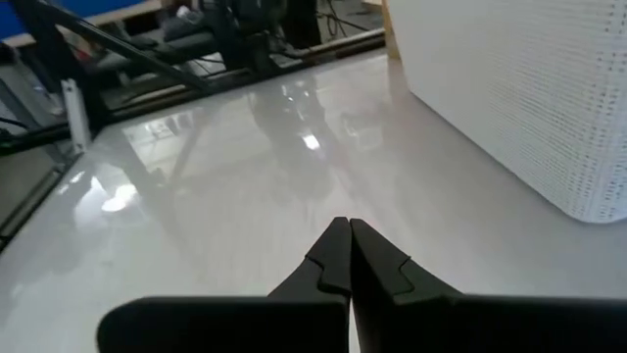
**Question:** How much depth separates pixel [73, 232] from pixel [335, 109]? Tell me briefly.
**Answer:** The difference in camera distance, pixel [335, 109] minus pixel [73, 232], is 13.4cm.

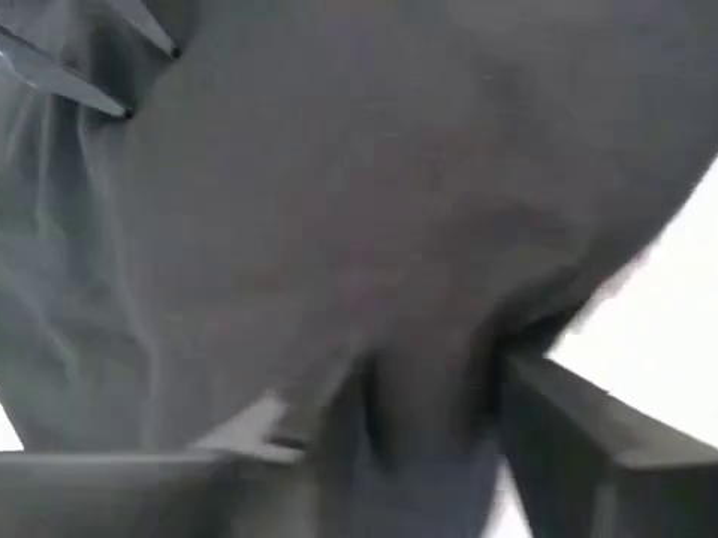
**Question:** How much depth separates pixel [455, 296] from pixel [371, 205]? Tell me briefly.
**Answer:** The difference in camera distance, pixel [371, 205] minus pixel [455, 296], is 2.1cm.

